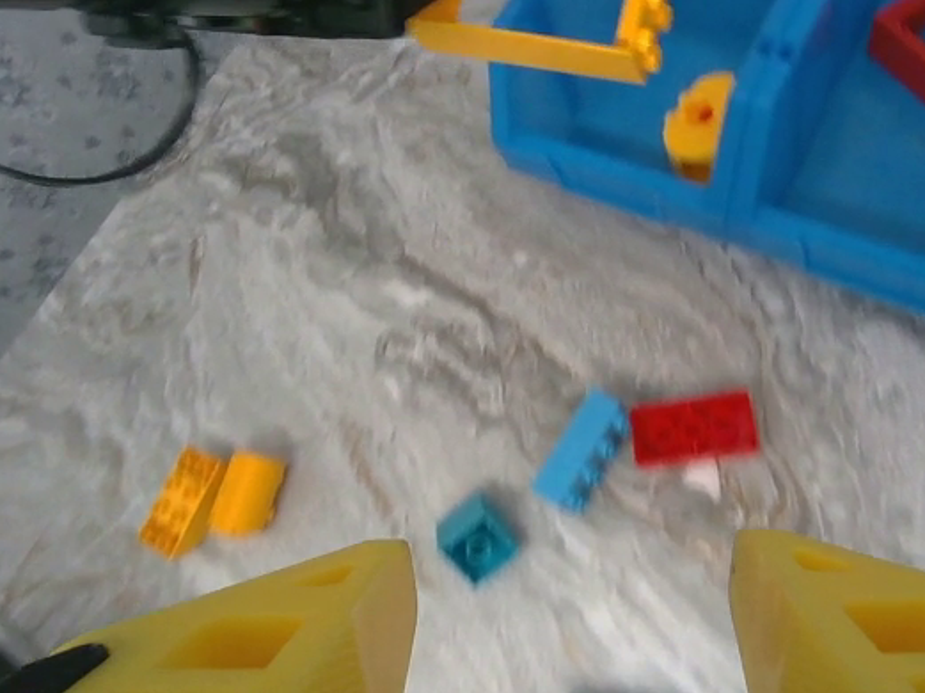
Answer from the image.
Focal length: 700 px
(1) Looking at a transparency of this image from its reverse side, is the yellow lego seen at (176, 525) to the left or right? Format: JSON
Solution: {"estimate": "right"}
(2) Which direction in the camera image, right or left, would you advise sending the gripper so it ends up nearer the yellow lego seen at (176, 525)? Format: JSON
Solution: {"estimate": "left"}
